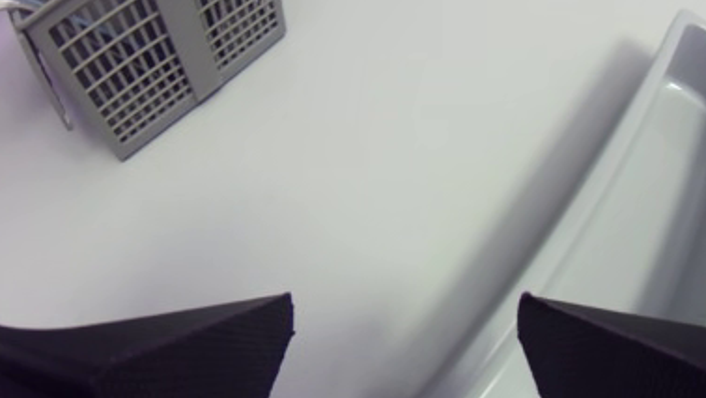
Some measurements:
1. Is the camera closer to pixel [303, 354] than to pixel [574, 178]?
yes
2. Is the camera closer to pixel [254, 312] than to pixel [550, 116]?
yes
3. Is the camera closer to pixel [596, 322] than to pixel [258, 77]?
yes
